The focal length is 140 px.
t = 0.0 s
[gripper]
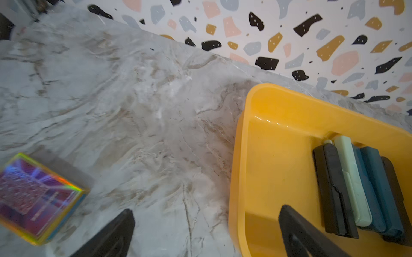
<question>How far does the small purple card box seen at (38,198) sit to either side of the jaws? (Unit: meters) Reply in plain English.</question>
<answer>Roughly 0.188 meters to the left for the small purple card box seen at (38,198).</answer>
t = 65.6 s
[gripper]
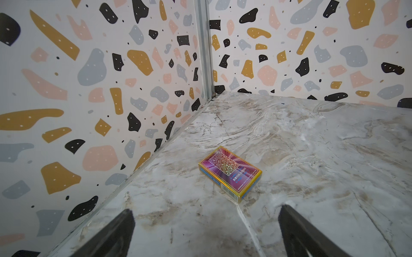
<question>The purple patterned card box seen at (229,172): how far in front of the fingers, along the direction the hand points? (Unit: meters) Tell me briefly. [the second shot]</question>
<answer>Approximately 0.116 meters.</answer>
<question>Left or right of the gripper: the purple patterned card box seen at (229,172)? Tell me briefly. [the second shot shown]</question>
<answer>Right, no doubt.</answer>
